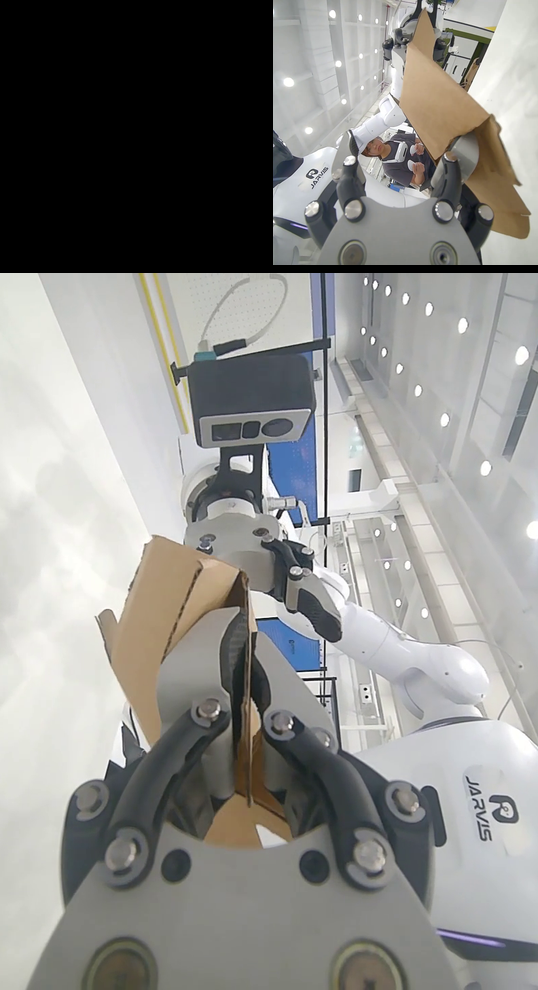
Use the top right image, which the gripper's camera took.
Query: Am I right that pixel [349, 39] is closer to the camera than pixel [521, 92], or not?
Result: No
Query: Am I right that pixel [429, 170] is closer to the camera than pixel [293, 46], or not?
Result: Yes
Query: Am I right that pixel [347, 60] is closer to the camera than pixel [302, 69], or not?
Result: No
Query: Quick one: depth of pixel [320, 77]? Reply in plain English.
Result: 3.68 m.
Query: Quick check: how far is pixel [320, 77] from pixel [347, 60]? Reply in plain English.
Result: About 1.39 m apart.
Query: Estimate the true distance between pixel [429, 170] and pixel [521, 92]. Reply in plain English.
Result: Best guess: 0.74 m.
